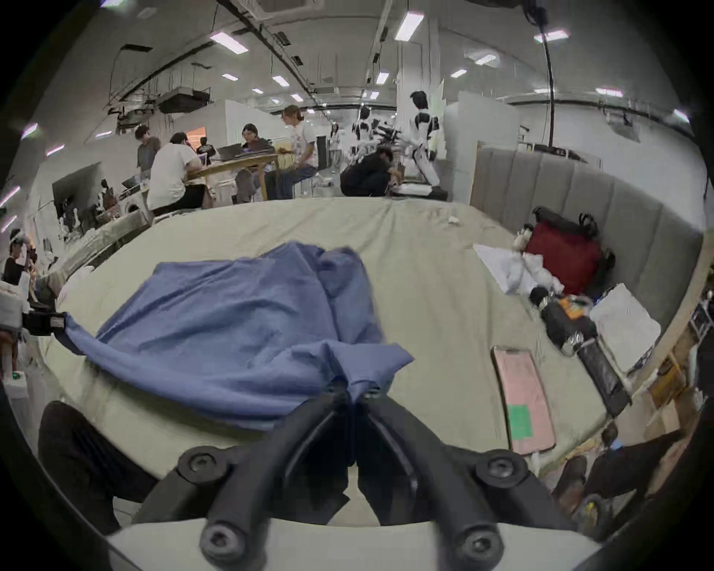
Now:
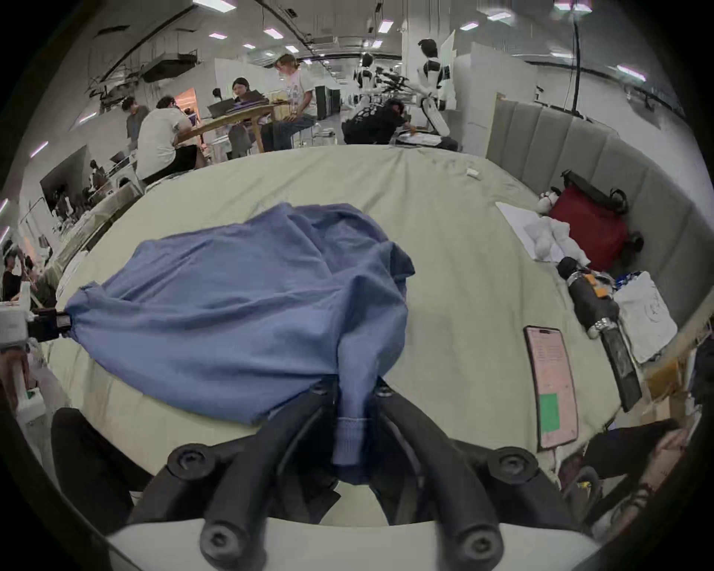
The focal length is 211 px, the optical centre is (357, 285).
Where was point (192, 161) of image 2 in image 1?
[199, 199]
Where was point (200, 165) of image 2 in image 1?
[207, 205]
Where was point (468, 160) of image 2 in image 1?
[451, 208]
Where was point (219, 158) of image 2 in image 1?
[224, 199]
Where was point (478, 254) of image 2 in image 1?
[452, 291]
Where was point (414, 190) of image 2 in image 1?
[399, 238]
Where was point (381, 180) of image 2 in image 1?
[371, 230]
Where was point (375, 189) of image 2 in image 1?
[365, 238]
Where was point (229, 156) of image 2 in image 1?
[234, 199]
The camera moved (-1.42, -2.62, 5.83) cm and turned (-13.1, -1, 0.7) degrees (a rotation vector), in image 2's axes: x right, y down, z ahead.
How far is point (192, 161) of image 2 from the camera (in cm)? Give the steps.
Match in image 1: (199, 199)
Lens distortion: too large to triangulate
Estimated depth: about 134.9 cm
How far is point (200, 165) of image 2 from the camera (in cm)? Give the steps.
Match in image 1: (207, 205)
Lens distortion: too large to triangulate
Estimated depth: about 146.0 cm
